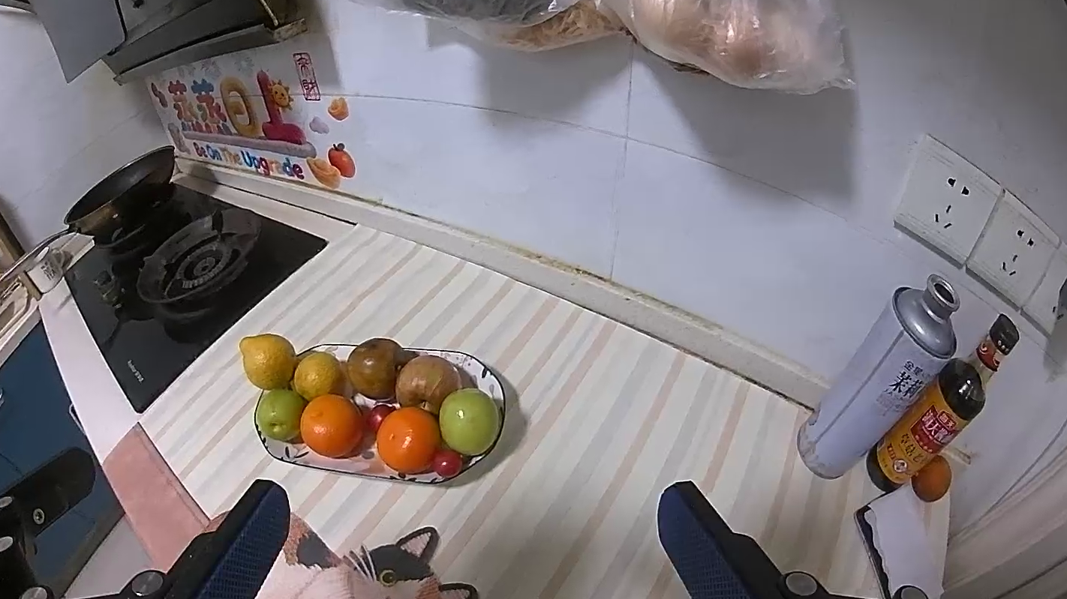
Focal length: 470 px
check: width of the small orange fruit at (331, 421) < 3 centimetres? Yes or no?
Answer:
No
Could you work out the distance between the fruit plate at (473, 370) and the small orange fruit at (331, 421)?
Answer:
~16.0 centimetres
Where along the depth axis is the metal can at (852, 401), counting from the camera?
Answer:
~32.2 centimetres
